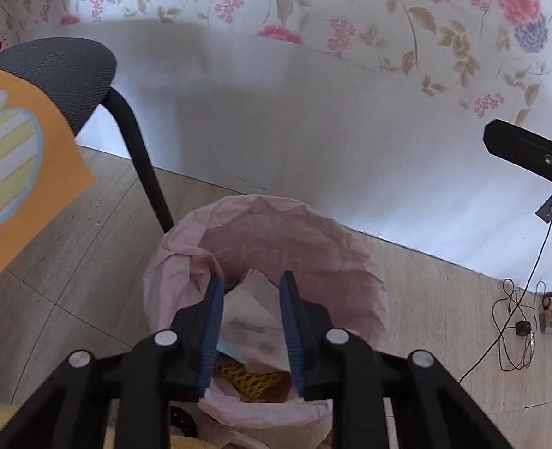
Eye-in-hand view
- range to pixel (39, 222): 5 in
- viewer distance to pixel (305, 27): 15 in
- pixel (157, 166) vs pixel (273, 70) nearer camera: pixel (273, 70)
